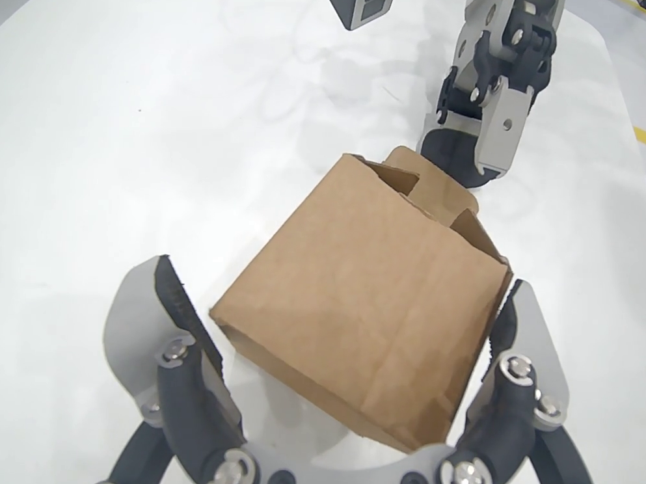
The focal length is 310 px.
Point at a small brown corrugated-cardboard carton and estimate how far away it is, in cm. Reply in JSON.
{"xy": [370, 304], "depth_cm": 10.4}
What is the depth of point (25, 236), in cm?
15.3
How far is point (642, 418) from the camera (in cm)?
20.9
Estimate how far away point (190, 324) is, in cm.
9.0
